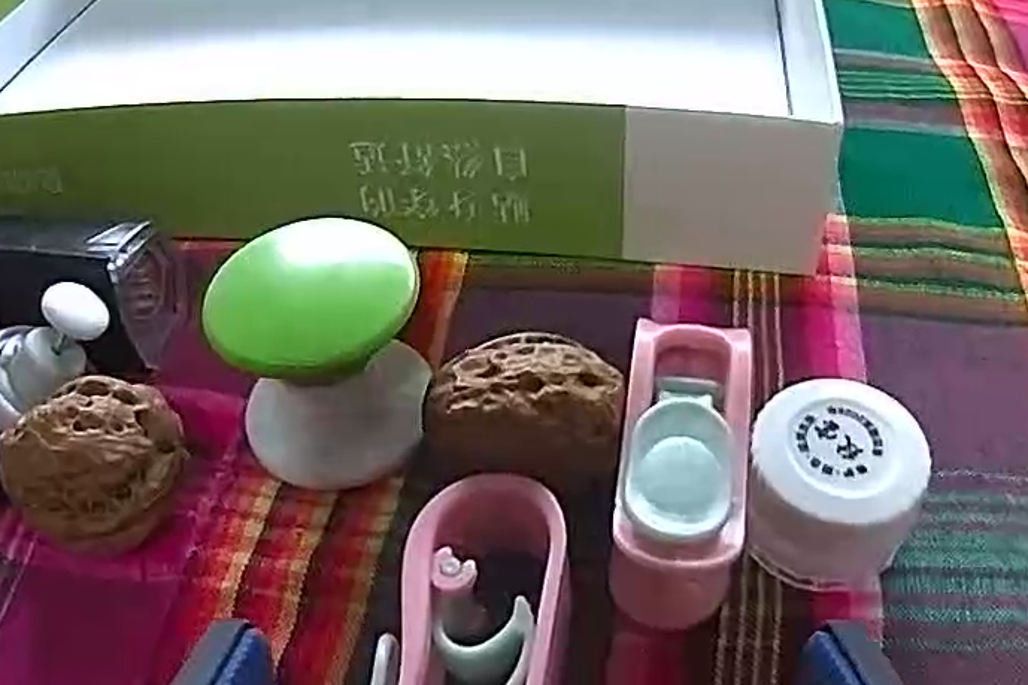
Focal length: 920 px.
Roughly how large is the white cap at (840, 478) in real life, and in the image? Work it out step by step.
True span ≈ 3.1 cm
Endpoints: (837, 589), (843, 380)
Span in the image = √((843 - 837)² + (589 - 380)²) = 209 px
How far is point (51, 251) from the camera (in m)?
0.152
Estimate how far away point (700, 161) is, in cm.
15.5
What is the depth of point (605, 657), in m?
0.126
